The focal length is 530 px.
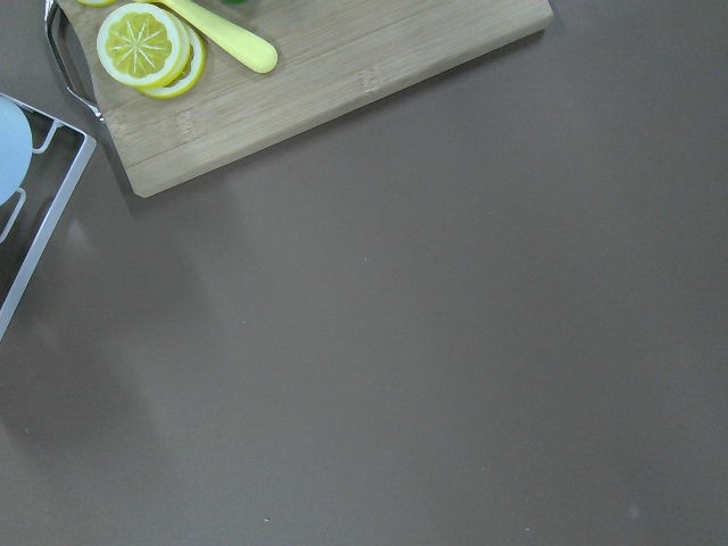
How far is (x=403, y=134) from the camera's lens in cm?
39.4

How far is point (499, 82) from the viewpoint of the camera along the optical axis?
15.59 inches

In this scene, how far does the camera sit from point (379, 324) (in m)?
0.39

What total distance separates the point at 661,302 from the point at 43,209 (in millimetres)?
459

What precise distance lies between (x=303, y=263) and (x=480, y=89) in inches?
7.31

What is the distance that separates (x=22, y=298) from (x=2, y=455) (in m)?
0.12

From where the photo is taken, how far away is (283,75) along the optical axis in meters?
0.38

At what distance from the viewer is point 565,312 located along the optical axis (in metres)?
0.39

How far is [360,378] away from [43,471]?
0.787 ft

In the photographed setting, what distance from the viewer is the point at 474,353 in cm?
38.8

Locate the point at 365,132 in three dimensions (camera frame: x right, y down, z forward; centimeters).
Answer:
(0.1, -10.7, 39.4)

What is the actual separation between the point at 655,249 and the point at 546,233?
0.08m

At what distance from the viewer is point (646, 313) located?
38.9 centimetres

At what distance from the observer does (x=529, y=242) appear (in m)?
0.39

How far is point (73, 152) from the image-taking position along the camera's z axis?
38.9 cm

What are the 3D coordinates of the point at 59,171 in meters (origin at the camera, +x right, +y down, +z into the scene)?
(-0.224, -0.077, 0.389)

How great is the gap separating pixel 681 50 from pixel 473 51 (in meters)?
0.16

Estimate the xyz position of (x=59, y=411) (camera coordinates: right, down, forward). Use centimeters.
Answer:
(-22.3, 9.9, 38.5)
